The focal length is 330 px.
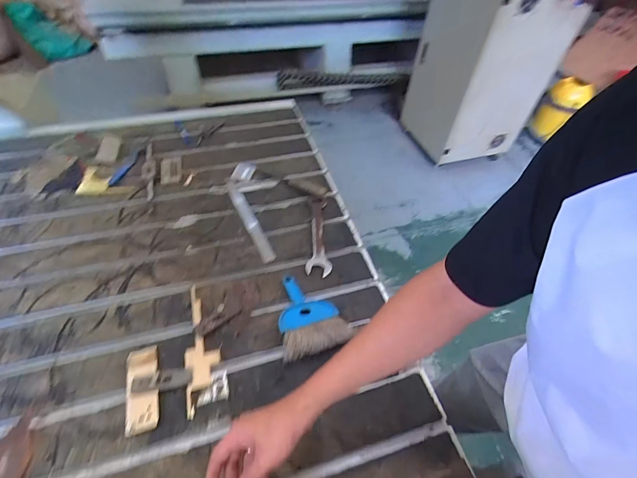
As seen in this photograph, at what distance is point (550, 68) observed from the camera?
187.9 cm

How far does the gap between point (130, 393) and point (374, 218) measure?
1.54 meters

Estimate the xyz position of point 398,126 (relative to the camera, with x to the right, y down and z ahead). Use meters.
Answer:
(0.560, -0.784, 2.283)

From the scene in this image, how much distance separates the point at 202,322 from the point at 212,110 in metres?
0.80

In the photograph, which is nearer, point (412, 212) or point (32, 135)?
point (32, 135)

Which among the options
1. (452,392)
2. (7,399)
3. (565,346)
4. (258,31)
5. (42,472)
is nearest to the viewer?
(565,346)

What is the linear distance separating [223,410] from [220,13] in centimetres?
227.9

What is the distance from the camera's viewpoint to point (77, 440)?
1.710 ft

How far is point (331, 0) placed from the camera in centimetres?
206.6

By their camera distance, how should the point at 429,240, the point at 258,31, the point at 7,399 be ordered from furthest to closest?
the point at 258,31, the point at 429,240, the point at 7,399

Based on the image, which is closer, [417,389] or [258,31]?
[417,389]

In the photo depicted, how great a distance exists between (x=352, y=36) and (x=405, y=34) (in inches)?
16.73

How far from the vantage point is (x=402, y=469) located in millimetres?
515

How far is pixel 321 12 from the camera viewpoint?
2093mm

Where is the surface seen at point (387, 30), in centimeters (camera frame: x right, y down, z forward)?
(49.1, -148.8, 234.0)

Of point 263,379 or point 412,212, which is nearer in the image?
point 263,379

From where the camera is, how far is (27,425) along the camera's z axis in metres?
0.53

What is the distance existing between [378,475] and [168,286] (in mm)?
536

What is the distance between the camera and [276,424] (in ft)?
1.30

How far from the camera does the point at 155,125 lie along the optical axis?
3.690ft

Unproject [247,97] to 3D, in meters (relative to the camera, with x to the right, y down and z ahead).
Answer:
(-0.507, -1.005, 2.330)

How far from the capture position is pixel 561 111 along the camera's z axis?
7.121 ft

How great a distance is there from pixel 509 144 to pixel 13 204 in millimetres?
2517
